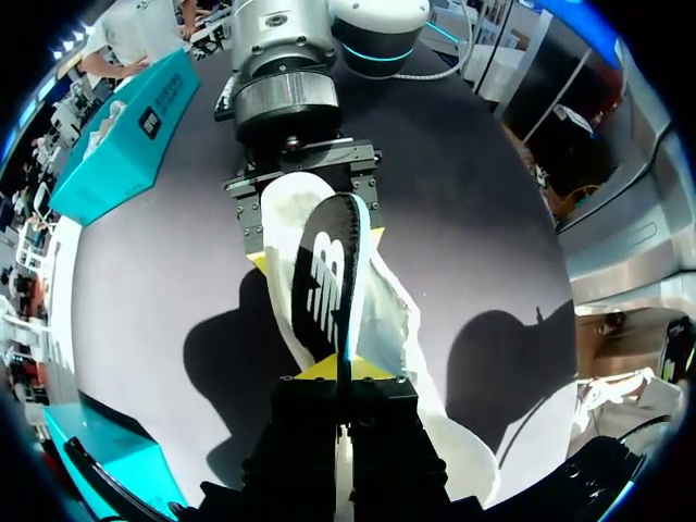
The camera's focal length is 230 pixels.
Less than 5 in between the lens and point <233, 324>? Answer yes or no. no
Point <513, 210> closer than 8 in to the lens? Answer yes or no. no
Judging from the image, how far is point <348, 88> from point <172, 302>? ~17.1 in
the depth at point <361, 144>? Its depth is about 6.5 in.
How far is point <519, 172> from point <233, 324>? They're about 18.3 in apart.
